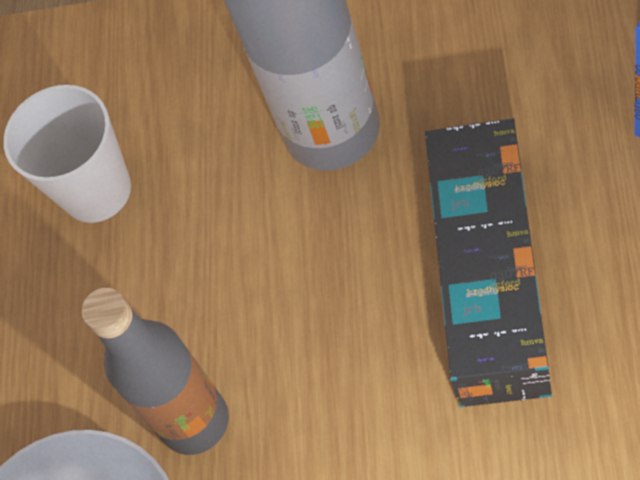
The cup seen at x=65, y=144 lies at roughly one hundred twenty-seven centimetres from the camera.
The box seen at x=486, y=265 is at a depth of one hundred twelve centimetres.
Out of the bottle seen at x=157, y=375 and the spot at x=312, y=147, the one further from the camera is the spot at x=312, y=147.
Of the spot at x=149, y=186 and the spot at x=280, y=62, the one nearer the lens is the spot at x=280, y=62.
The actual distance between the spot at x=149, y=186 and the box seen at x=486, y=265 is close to thirty-three centimetres.
